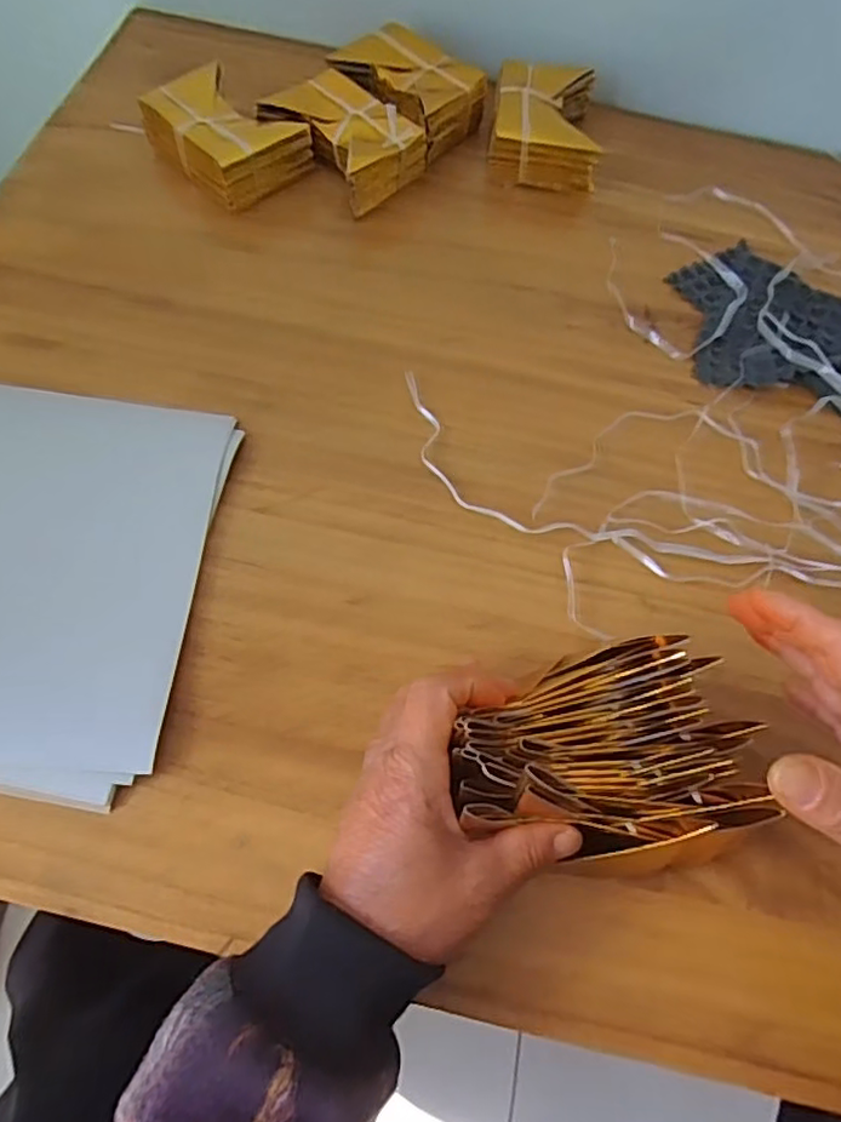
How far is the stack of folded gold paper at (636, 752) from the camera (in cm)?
30.5
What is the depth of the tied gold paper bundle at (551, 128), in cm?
54.8
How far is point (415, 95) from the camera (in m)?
0.530
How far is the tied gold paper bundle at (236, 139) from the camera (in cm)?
51.8
